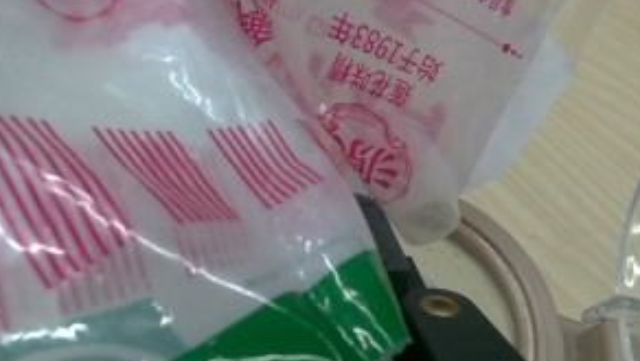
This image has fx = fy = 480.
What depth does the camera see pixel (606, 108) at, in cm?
Approx. 28 centimeters
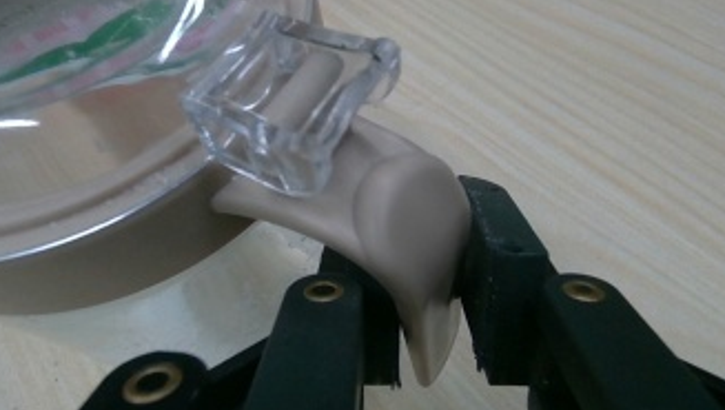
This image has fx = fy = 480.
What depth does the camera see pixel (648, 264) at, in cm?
Approx. 14 centimeters
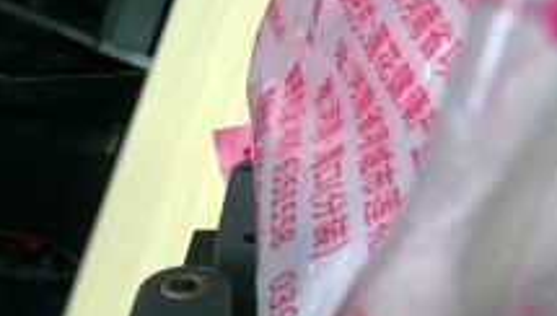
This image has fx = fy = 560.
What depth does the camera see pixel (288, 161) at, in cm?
Approx. 9 centimeters
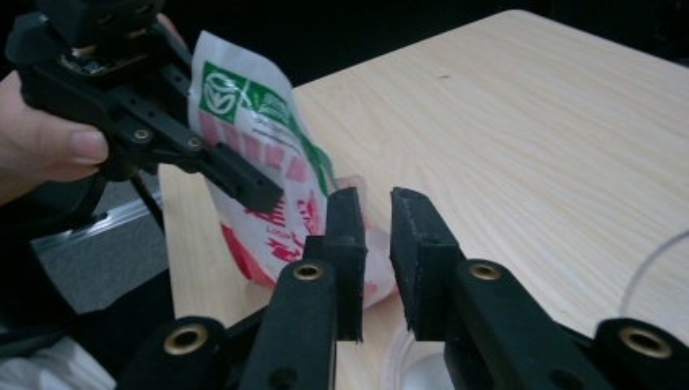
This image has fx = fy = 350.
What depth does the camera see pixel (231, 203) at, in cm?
Approx. 19 centimeters
